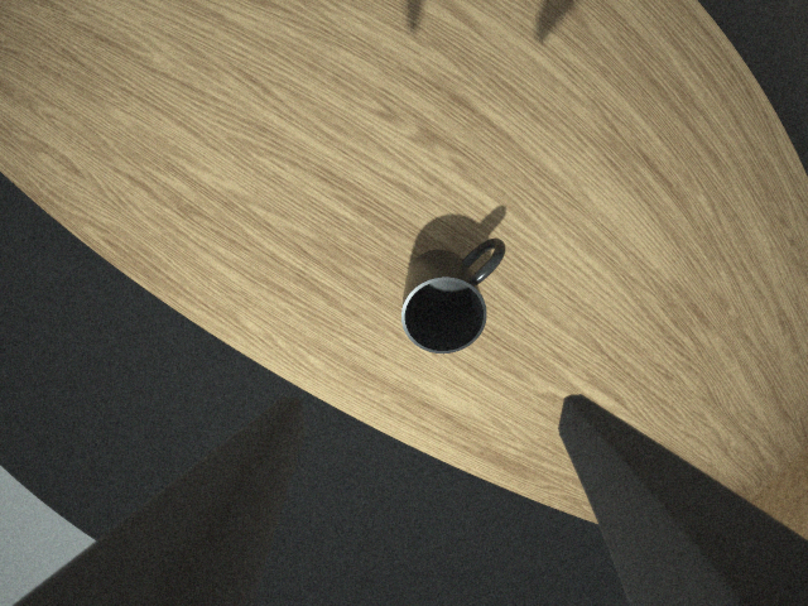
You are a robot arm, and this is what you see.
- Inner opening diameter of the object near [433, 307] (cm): 6.7 centimeters
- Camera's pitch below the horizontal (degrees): 65°
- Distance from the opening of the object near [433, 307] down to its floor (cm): 7.7 centimeters
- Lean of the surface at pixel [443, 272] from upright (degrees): 0°
